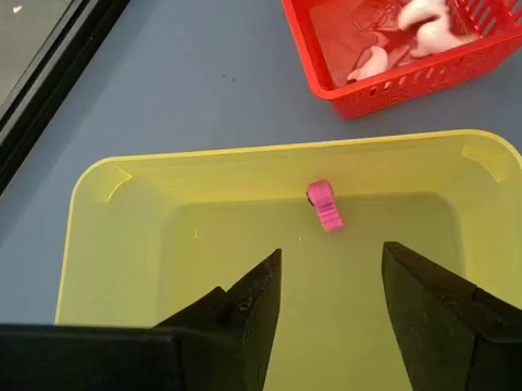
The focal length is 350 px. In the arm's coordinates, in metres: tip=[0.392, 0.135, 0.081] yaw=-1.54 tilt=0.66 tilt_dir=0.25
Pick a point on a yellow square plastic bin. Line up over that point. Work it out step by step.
Yellow square plastic bin: at (183, 216)
Spot straight below the gripper: (336, 279)
Error right in the picture ~ -0.092 m
Error up in the picture ~ 0.039 m
Picture right, in the arm's axes = (cos(yaw), sin(yaw)) = (cos(-1.54), sin(-1.54)) = (0.031, -1.000)
Picture up, in the arm's axes = (-sin(yaw), cos(yaw)) = (1.000, 0.031)
Move = error right * picture right + error up * picture up = -0.092 * (0.031, -1.000) + 0.039 * (1.000, 0.031) = (0.036, 0.093) m
New position = tip + move = (0.392, 0.135) + (0.036, 0.093) = (0.428, 0.228) m
Distance to move = sqrt(0.036**2 + 0.093**2) = 0.100 m
Already lined up (within 0.02 m)? 0.100 >= 0.02, so no
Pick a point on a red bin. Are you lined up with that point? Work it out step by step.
Red bin: at (470, 58)
Spot straight below the gripper: (336, 279)
Error right in the picture ~ 0.067 m
Error up in the picture ~ 0.095 m
Picture right, in the arm's axes = (cos(yaw), sin(yaw)) = (cos(-1.54), sin(-1.54)) = (0.031, -1.000)
Picture up, in the arm's axes = (-sin(yaw), cos(yaw)) = (1.000, 0.031)
Move = error right * picture right + error up * picture up = 0.067 * (0.031, -1.000) + 0.095 * (1.000, 0.031) = (0.097, -0.064) m
New position = tip + move = (0.392, 0.135) + (0.097, -0.064) = (0.489, 0.071) m
Distance to move = sqrt(0.097**2 + (-0.064)**2) = 0.116 m
Lined up (within 0.02 m)? 0.116 >= 0.02, so no
